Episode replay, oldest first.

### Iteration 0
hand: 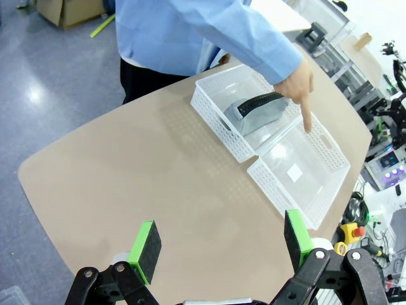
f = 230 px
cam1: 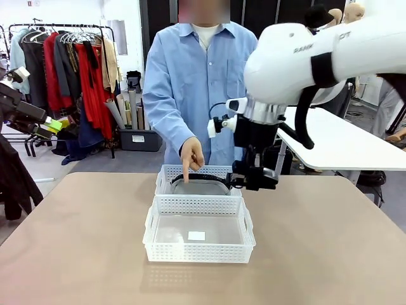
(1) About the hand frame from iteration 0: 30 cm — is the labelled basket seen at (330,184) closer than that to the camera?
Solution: nope
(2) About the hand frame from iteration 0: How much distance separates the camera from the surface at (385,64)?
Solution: 249.6 cm

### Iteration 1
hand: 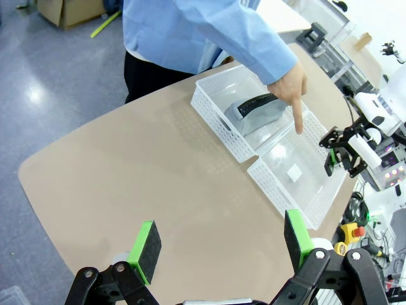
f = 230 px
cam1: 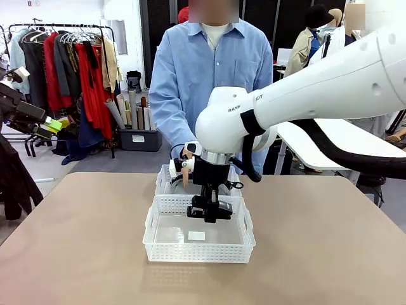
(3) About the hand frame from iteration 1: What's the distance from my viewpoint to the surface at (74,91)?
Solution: 141.4 cm

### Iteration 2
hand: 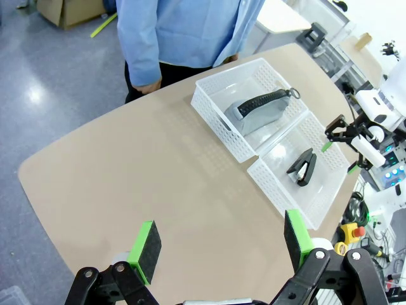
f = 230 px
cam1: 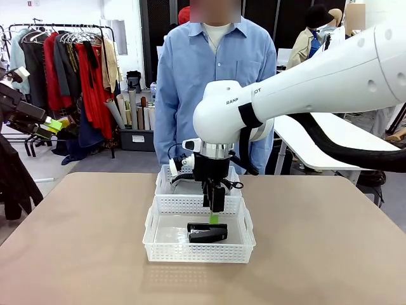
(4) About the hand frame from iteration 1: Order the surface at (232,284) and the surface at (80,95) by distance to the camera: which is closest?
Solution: the surface at (232,284)
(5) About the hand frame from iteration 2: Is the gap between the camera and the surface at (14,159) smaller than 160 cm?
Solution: yep
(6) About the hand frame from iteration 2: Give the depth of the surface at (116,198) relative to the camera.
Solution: 40.3 cm
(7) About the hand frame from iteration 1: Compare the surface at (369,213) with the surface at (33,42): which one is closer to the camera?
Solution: the surface at (369,213)
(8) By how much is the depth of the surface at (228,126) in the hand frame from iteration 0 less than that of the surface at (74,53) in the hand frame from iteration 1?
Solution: 103.6 cm
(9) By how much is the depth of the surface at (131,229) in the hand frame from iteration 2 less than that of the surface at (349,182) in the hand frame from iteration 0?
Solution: 30.0 cm
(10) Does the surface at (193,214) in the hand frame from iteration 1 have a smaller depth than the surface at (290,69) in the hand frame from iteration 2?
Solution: yep
